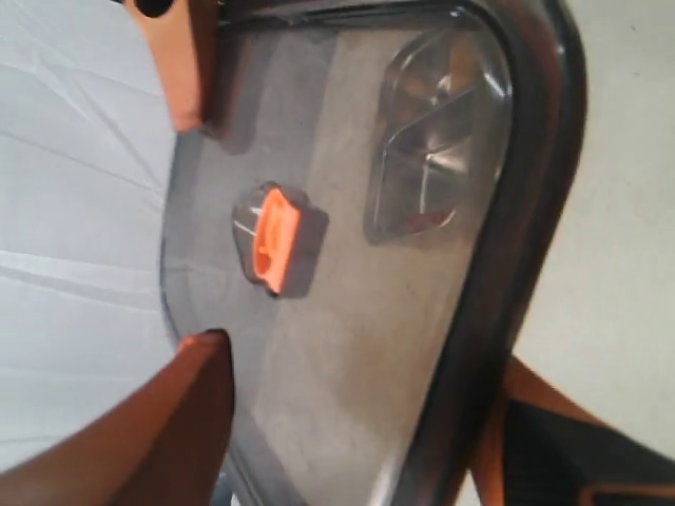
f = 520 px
Question: Which sits closer to the camera, the point at x=667, y=149 or the point at x=609, y=452, in this frame?
Answer: point at x=609, y=452

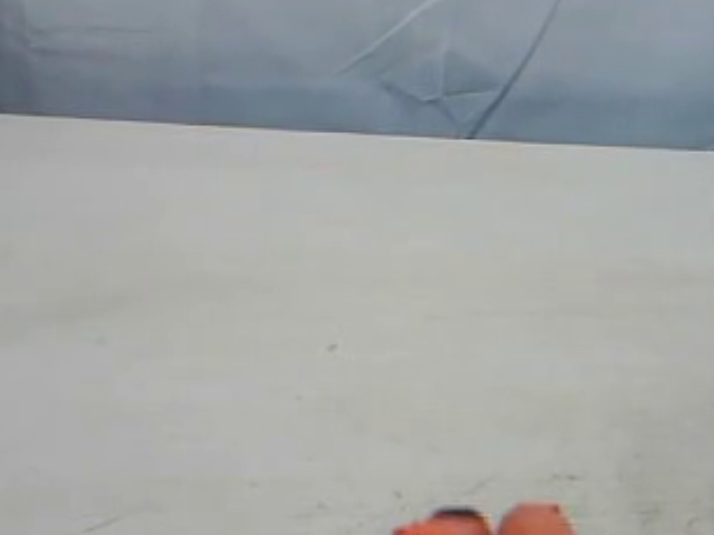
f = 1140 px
Question: Which sits closer to the camera, the point at x=668, y=415 or the point at x=19, y=131, in this frame?
Answer: point at x=668, y=415

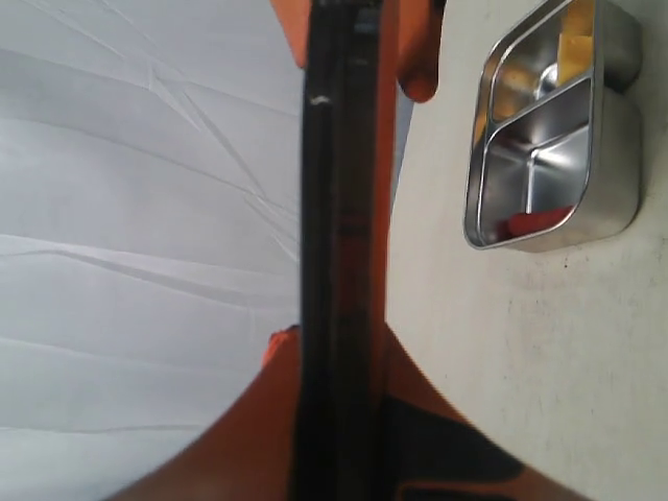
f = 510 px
Question: Which sits closer to the camera, the point at x=605, y=157 or the point at x=242, y=138, in this frame?
Answer: point at x=605, y=157

